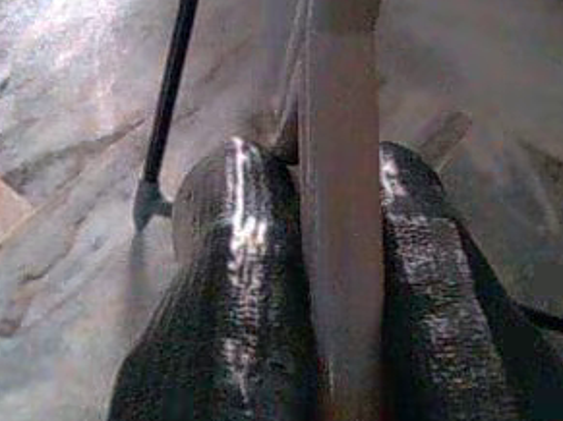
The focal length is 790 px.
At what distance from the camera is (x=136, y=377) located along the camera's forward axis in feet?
0.201

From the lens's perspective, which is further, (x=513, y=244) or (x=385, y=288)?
(x=513, y=244)

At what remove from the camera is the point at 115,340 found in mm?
720

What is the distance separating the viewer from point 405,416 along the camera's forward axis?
61mm

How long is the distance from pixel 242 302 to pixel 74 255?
716mm

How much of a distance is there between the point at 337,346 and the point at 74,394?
26.36 inches

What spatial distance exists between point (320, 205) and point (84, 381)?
672 mm

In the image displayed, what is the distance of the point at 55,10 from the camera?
883 millimetres

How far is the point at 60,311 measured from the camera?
72.2 centimetres

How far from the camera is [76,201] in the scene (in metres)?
0.776

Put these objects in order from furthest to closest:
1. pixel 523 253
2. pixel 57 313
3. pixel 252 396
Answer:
pixel 523 253
pixel 57 313
pixel 252 396

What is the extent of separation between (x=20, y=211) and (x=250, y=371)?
0.747m

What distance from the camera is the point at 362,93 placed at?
0.068 meters

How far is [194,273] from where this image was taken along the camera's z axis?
0.218 ft

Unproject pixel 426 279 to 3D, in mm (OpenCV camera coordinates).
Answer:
(12, 6, 66)

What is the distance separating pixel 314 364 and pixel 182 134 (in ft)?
2.580

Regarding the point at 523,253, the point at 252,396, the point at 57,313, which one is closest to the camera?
the point at 252,396

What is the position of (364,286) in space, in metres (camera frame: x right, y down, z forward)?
(0.007, 0.006, 0.066)

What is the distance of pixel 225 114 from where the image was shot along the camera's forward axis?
0.857 m

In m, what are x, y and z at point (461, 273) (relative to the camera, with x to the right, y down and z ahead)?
(0.015, 0.005, 0.067)

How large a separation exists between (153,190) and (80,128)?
0.138 m

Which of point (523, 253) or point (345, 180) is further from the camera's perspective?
point (523, 253)

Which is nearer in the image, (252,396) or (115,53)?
(252,396)
